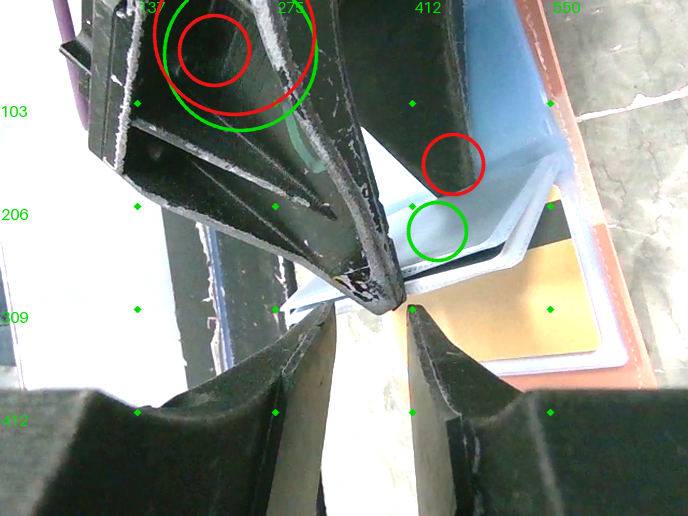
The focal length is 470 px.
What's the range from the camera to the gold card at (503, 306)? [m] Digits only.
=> 0.162
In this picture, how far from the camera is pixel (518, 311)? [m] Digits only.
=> 0.159
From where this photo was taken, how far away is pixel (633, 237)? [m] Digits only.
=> 0.141
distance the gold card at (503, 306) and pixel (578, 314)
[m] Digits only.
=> 0.026
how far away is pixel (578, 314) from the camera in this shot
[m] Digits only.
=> 0.146
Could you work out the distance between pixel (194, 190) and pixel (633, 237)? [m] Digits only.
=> 0.133
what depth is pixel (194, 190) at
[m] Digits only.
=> 0.127
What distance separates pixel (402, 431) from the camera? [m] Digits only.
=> 0.216
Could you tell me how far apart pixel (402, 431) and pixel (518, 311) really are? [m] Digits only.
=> 0.090
